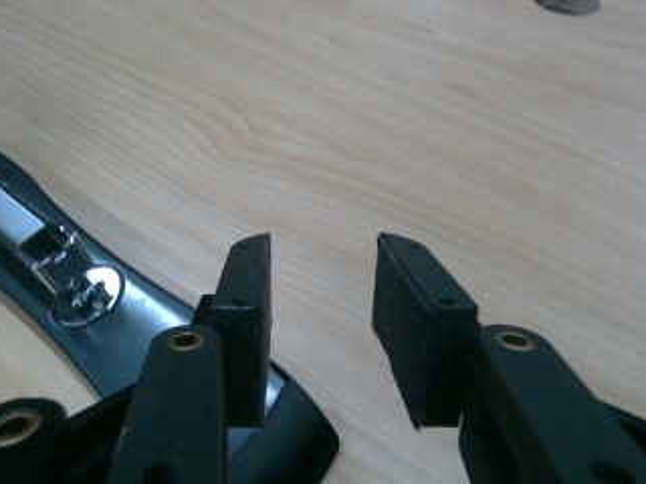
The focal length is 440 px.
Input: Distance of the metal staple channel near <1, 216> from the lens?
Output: Its depth is about 0.153 m.
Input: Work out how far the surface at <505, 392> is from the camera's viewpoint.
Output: Around 0.061 m.
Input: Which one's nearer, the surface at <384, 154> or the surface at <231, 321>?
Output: It looks like the surface at <231, 321> is nearer.
